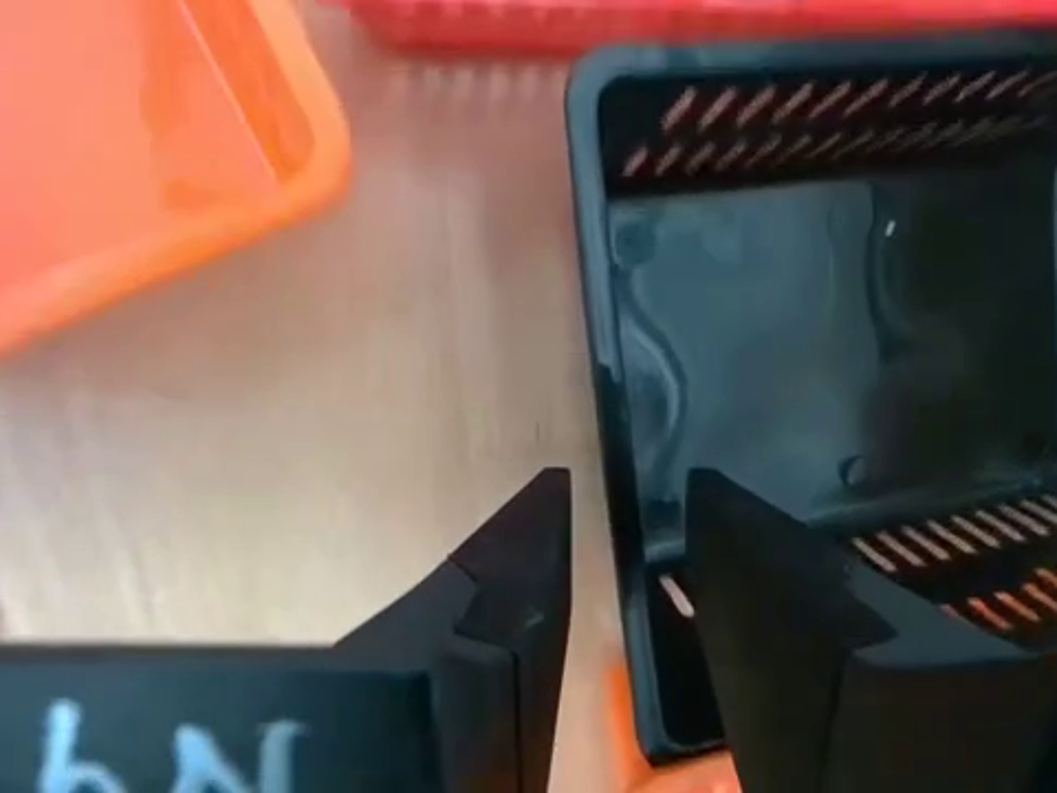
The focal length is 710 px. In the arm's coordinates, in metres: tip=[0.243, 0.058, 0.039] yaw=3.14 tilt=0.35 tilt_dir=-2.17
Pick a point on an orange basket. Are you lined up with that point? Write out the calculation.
Orange basket: pixel (100, 135)
Spot straight below the gripper: (553, 461)
Gap right in the picture ~ -0.091 m
Gap up in the picture ~ 0.068 m
Picture right, in the arm's axes = (cos(yaw), sin(yaw)) = (cos(3.14), sin(3.14)) = (-1.000, 0.002)
Picture up, in the arm's axes = (-sin(yaw), cos(yaw)) = (-0.002, -1.000)
Move = gap right * picture right + gap up * picture up = -0.091 * (-1.000, 0.002) + 0.068 * (-0.002, -1.000) = (0.091, -0.068) m
Goal = tip + move = (0.243, 0.058) + (0.091, -0.068) = (0.334, -0.010) m
Distance to move = sqrt(0.091**2 + (-0.068)**2) = 0.114 m
Lined up (within 0.02 m)? 0.114 >= 0.02, so no
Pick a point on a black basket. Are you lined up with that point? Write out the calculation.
Black basket: pixel (921, 232)
Spot straight below the gripper: (553, 461)
Gap right in the picture ~ 0.095 m
Gap up in the picture ~ 0.056 m
Picture right, in the arm's axes = (cos(yaw), sin(yaw)) = (cos(3.14), sin(3.14)) = (-1.000, 0.002)
Picture up, in the arm's axes = (-sin(yaw), cos(yaw)) = (-0.002, -1.000)
Move = gap right * picture right + gap up * picture up = 0.095 * (-1.000, 0.002) + 0.056 * (-0.002, -1.000) = (-0.095, -0.056) m
Goal = tip + move = (0.243, 0.058) + (-0.095, -0.056) = (0.148, 0.002) m
Distance to move = sqrt((-0.095)**2 + (-0.056)**2) = 0.110 m
Lined up (within 0.02 m)? 0.110 >= 0.02, so no
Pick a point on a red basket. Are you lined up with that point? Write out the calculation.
Red basket: pixel (545, 36)
Spot straight below the gripper: (553, 461)
Gap right in the picture ~ -0.004 m
Gap up in the picture ~ 0.093 m
Picture right, in the arm's axes = (cos(yaw), sin(yaw)) = (cos(3.14), sin(3.14)) = (-1.000, 0.002)
Picture up, in the arm's axes = (-sin(yaw), cos(yaw)) = (-0.002, -1.000)
Move = gap right * picture right + gap up * picture up = -0.004 * (-1.000, 0.002) + 0.093 * (-0.002, -1.000) = (0.004, -0.093) m
Goal = tip + move = (0.243, 0.058) + (0.004, -0.093) = (0.247, -0.035) m
Distance to move = sqrt(0.004**2 + (-0.093)**2) = 0.093 m
Lined up (within 0.02 m)? 0.093 >= 0.02, so no
